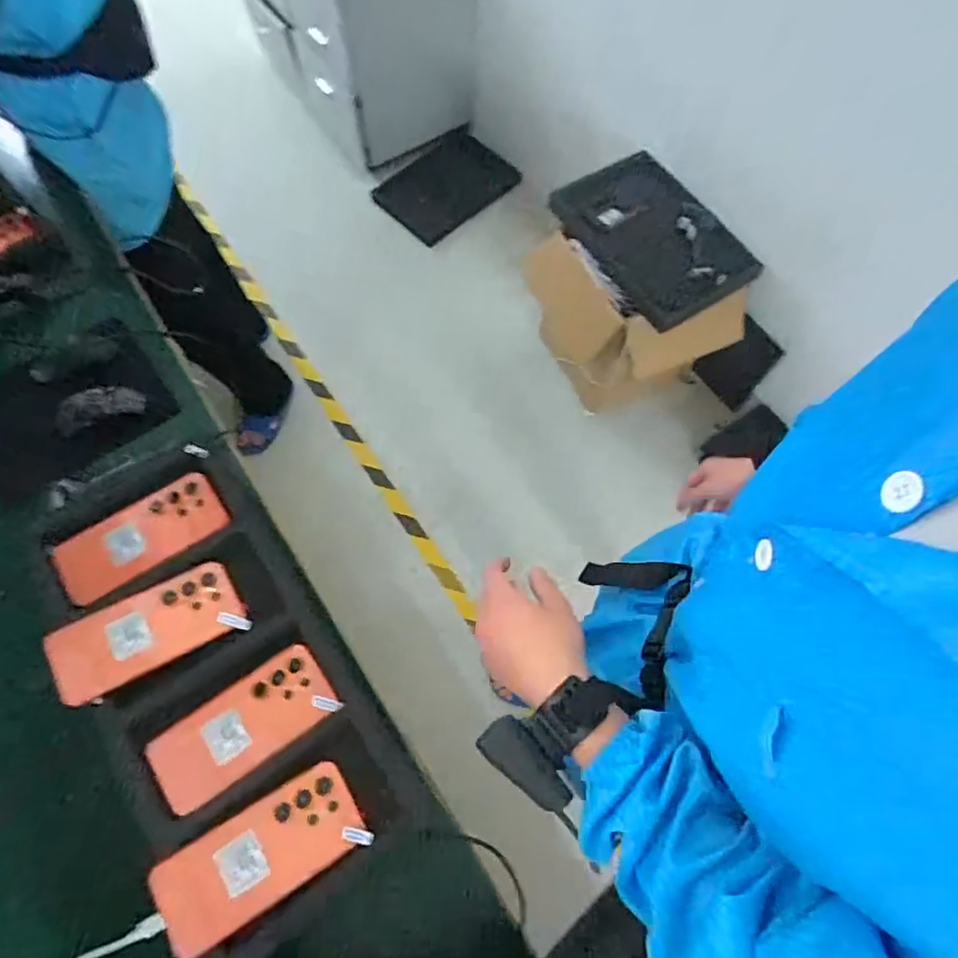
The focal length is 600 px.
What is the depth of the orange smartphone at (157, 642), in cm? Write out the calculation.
Edge pixels: (52, 676), (234, 587)
Real span parallel to the image plane ≈ 20.8 cm
Span in the image = √((234 - 52)² + (676 - 587)²) = 203 px
Distance from the camera = focal length × real span / span in the image = 600 × 20.8 / 203 = 61.5 cm
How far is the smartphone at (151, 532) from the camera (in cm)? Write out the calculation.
Edge pixels: (59, 581), (216, 492)
Real span parallel to the image plane ≈ 19.9 cm
Span in the image = √((216 - 59)² + (581 - 492)²) = 180 px
Distance from the camera = focal length × real span / span in the image = 600 × 19.9 / 180 = 66.3 cm
